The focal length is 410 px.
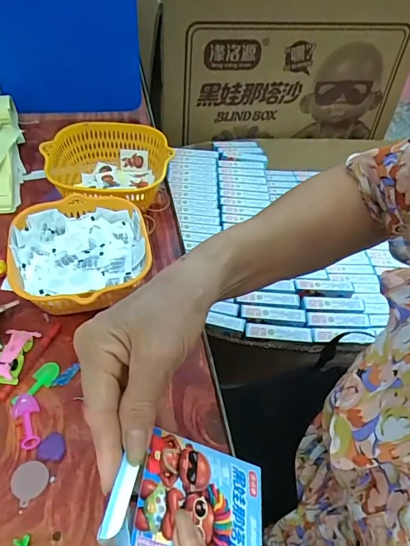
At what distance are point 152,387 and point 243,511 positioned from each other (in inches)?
4.07

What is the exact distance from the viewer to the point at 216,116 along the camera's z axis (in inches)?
32.89

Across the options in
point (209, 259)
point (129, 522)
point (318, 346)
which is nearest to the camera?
point (129, 522)

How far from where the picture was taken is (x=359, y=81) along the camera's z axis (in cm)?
84.9

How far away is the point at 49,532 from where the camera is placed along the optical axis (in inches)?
12.17

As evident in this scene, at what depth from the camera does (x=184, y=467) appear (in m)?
0.249

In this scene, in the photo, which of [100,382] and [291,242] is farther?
[291,242]

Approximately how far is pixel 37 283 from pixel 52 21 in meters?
0.424

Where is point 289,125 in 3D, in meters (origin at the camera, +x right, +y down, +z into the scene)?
(0.183, -0.319, 0.888)

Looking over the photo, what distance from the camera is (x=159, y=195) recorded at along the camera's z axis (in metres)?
0.565

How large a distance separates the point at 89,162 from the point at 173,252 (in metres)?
0.200

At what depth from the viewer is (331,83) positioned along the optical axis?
0.840m

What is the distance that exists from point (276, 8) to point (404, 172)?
80.0cm

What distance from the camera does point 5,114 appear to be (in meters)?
0.601

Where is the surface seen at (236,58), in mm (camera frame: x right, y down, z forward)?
(58, -398, 763)

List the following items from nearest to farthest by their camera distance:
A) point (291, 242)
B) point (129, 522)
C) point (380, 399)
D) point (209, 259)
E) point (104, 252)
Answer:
1. point (129, 522)
2. point (380, 399)
3. point (209, 259)
4. point (291, 242)
5. point (104, 252)

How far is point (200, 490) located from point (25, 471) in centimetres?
16.9

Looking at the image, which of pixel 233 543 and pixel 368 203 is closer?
pixel 233 543

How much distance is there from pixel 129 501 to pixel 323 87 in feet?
2.787

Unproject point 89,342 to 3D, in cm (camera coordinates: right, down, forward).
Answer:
(-6.4, 3.9, 23.0)

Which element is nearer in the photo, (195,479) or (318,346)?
(195,479)

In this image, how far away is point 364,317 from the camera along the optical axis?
590mm

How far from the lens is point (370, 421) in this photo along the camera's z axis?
0.237 metres
